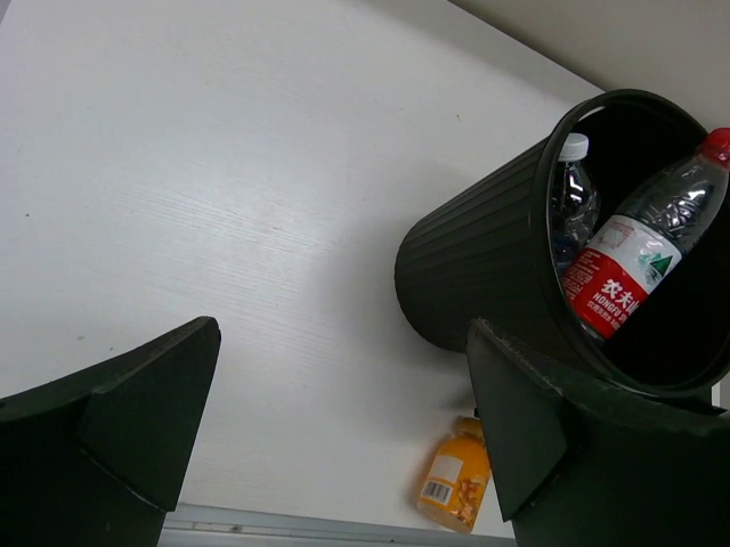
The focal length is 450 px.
Query: Which has the larger distance to the camera, the bin at (479, 262) or the surface at (621, 407)?
Options: the surface at (621, 407) | the bin at (479, 262)
Result: the bin at (479, 262)
Query: Tell me how far into the scene the orange bottle at (456, 482) sits, measured from the camera.
Options: 26.4 cm | 48.4 cm
Result: 48.4 cm
Query: How far is the surface at (522, 202) from where the picture was taken?
Options: 55.4 cm | 31.9 cm | 96.2 cm | 18.4 cm
Result: 31.9 cm
Query: Is it the surface at (180, 33) or the red-labelled bottle at (627, 268) that's farther from the camera?
Options: the surface at (180, 33) | the red-labelled bottle at (627, 268)
Result: the surface at (180, 33)
Query: What's the range from the camera to the surface at (438, 452)?
Options: 92.0 cm | 51.6 cm
Result: 51.6 cm
Query: Does the surface at (614, 278) appear deeper in the image than the surface at (258, 450)?
Options: No | Yes
Result: No
Query: How far is the surface at (180, 33) away from the orange bottle at (456, 482)?
Options: 33.0 cm | 57.5 cm
Result: 57.5 cm
